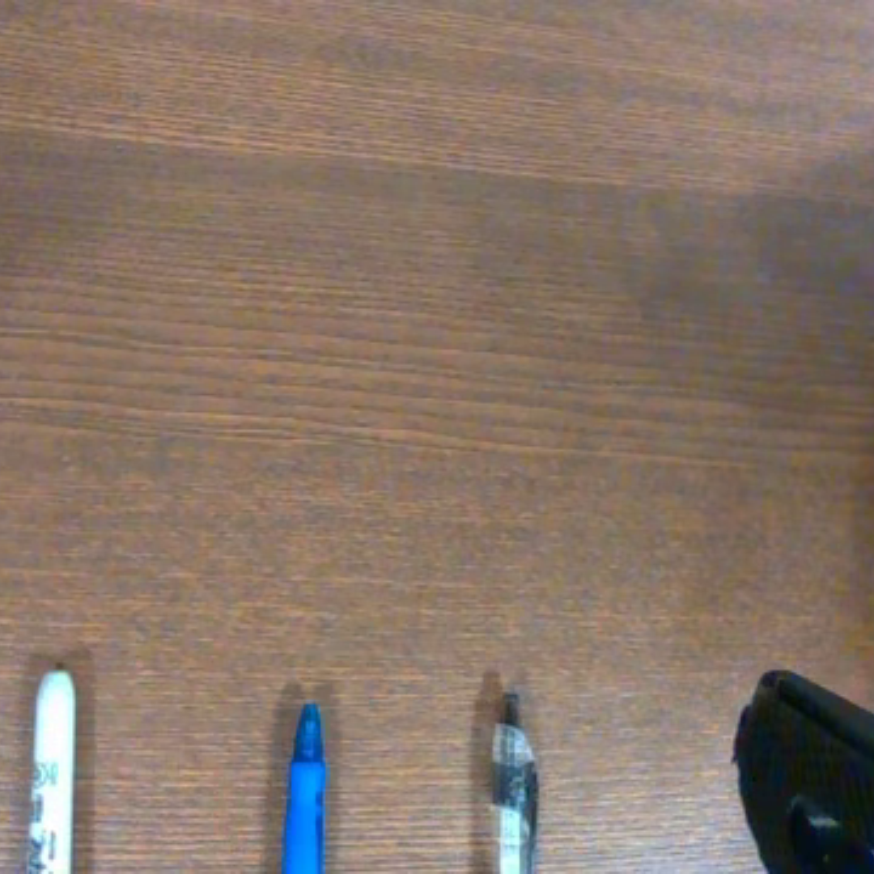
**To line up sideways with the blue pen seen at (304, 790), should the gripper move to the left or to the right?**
left

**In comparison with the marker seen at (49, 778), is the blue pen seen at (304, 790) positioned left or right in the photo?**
right

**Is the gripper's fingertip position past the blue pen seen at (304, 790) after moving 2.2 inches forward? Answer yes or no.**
no

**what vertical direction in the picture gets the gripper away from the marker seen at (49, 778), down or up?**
up

